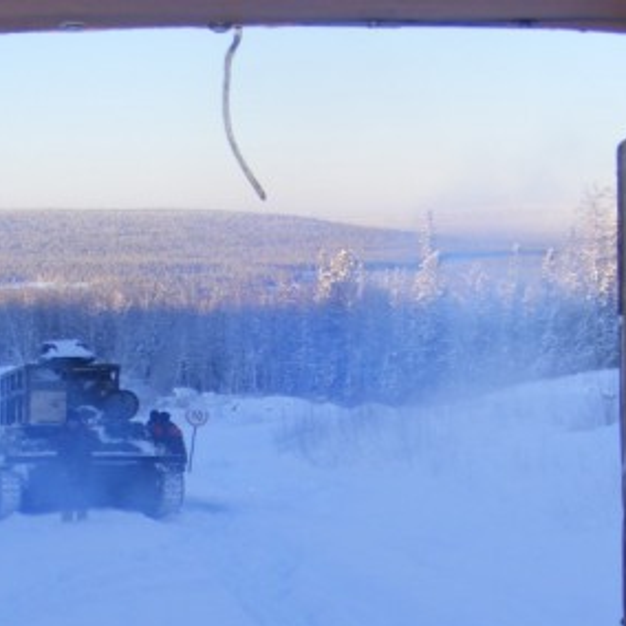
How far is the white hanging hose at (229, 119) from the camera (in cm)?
289.5
